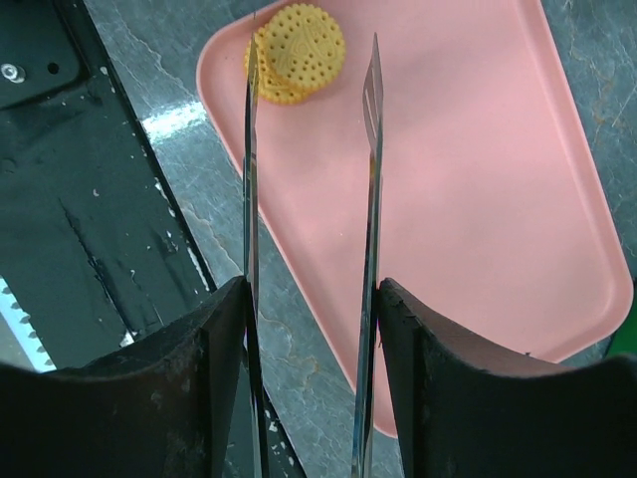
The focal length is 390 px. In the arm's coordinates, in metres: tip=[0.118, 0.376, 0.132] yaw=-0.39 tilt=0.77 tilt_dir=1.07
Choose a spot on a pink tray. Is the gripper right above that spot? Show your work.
Pink tray: pixel (499, 233)
Where the gripper would land: (292, 246)
Offset right in the picture ≈ 0.149 m
Offset up in the picture ≈ 0.006 m
Picture right, in the arm's axes = (cos(yaw), sin(yaw)) = (cos(-0.39), sin(-0.39)) = (0.925, -0.380)
Picture up, in the arm's axes = (-sin(yaw), cos(yaw)) = (0.380, 0.925)
Move = offset right * picture right + offset up * picture up = 0.149 * (0.925, -0.380) + 0.006 * (0.380, 0.925) = (0.140, -0.051) m
Target = tip + move = (0.118, 0.376) + (0.140, -0.051) = (0.258, 0.325) m
Length of the move = sqrt(0.140^2 + (-0.051)^2) = 0.149 m
Lined up (within 0.02 m)? 0.149 >= 0.02, so no
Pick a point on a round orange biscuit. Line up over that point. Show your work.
Round orange biscuit: pixel (304, 37)
Where the gripper would land: (292, 246)
Offset right in the picture ≈ 0.006 m
Offset up in the picture ≈ 0.125 m
Picture right, in the arm's axes = (cos(yaw), sin(yaw)) = (cos(-0.39), sin(-0.39)) = (0.925, -0.380)
Picture up, in the arm's axes = (-sin(yaw), cos(yaw)) = (0.380, 0.925)
Move = offset right * picture right + offset up * picture up = 0.006 * (0.925, -0.380) + 0.125 * (0.380, 0.925) = (0.053, 0.113) m
Target = tip + move = (0.118, 0.376) + (0.053, 0.113) = (0.171, 0.489) m
Length of the move = sqrt(0.053^2 + 0.113^2) = 0.125 m
Already lined up (within 0.02 m)? 0.125 >= 0.02, so no
